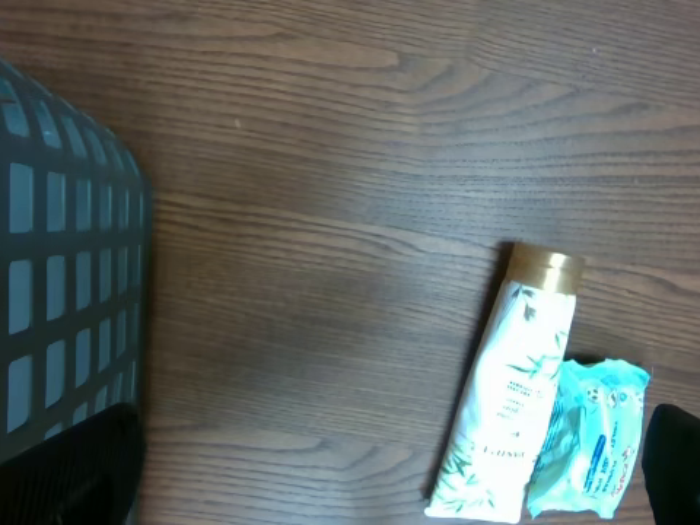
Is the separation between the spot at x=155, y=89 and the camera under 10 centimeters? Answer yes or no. no
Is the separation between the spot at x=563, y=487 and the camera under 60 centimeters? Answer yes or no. yes
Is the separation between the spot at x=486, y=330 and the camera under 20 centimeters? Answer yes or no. no
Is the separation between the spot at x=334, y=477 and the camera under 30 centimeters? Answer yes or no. no
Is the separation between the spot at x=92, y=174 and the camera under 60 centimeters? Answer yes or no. yes
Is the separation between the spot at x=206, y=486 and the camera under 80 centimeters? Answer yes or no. yes
